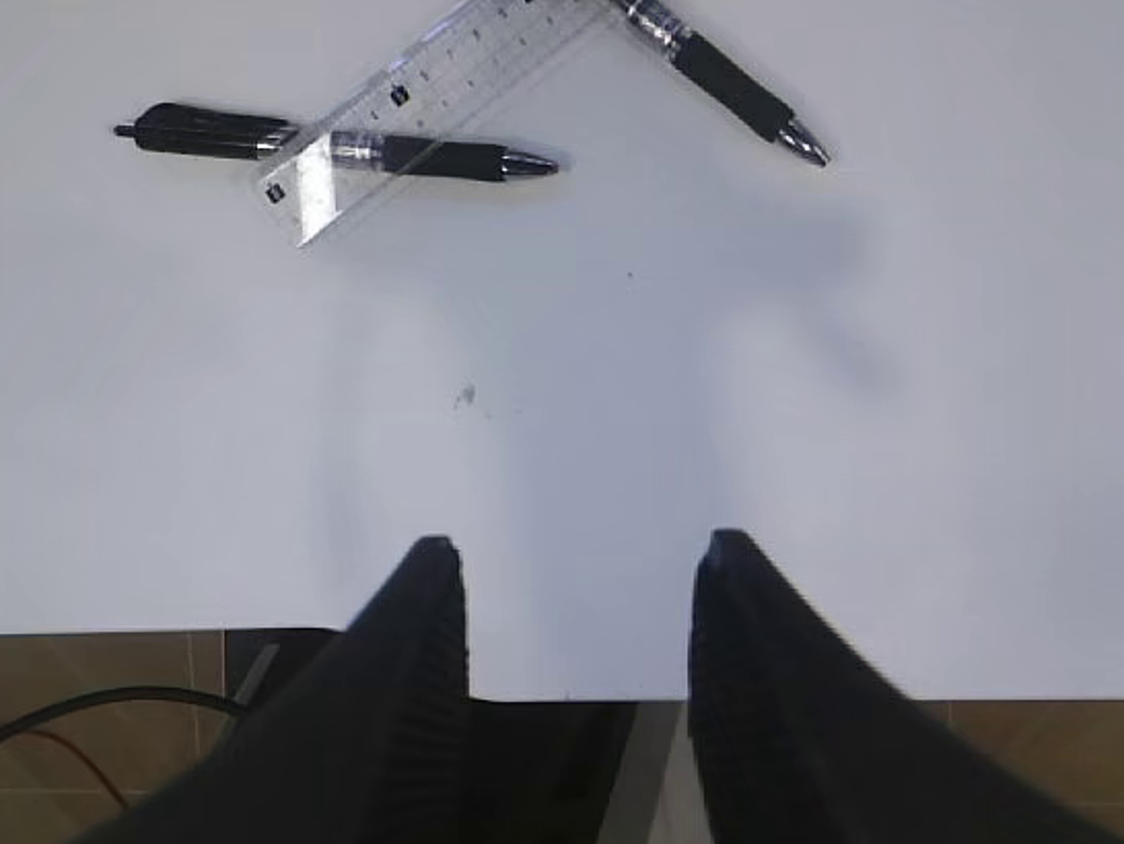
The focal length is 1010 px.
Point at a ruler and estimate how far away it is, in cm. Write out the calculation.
Position in the image: (490, 46)
Edge pixels: (450, 14), (511, 90)
Apparent span = √((511 − 450)² + (90 − 14)²) = 97 px
True span ≈ 2.8 cm
Distance = focal length × true span ÷ apparent span = 1010 × 2.8 ÷ 97 = 29.2 cm
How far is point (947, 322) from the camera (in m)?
0.290
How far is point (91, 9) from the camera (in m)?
0.339
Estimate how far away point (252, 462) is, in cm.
33.2
